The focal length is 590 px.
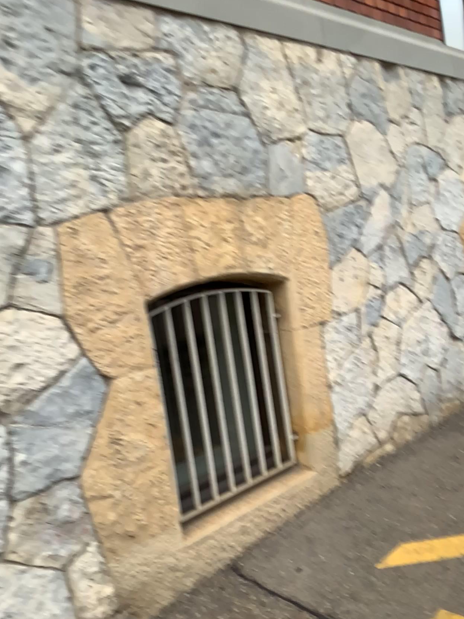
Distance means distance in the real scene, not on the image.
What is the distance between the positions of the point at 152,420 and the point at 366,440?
1.52m

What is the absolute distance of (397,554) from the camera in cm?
201

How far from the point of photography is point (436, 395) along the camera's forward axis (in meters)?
3.91

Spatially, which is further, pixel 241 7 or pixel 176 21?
pixel 241 7

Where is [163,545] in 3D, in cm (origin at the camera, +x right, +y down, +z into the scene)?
(-27, 94, 231)

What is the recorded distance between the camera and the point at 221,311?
2716 millimetres

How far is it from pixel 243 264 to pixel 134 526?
1222 millimetres

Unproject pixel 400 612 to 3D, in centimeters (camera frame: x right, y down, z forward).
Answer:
(59, 106, 203)

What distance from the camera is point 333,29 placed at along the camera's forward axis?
127 inches

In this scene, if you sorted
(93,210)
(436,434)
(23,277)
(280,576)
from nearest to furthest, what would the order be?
1. (23,277)
2. (93,210)
3. (280,576)
4. (436,434)

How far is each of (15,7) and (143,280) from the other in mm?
1033

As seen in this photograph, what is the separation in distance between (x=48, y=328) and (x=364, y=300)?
1.93 metres

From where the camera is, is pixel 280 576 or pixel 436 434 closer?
pixel 280 576

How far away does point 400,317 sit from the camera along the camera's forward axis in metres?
3.61

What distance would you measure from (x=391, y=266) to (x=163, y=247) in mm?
1716

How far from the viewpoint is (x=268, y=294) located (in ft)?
9.63

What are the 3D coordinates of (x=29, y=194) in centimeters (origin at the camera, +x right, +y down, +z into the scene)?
(-69, -39, 200)

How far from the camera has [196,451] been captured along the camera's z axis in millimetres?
2575

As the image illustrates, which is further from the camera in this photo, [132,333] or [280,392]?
[280,392]

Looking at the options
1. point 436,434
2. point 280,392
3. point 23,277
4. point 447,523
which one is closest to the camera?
point 23,277

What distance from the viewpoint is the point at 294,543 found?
256cm

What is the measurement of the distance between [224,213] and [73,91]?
0.82m

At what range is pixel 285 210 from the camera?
9.54 ft
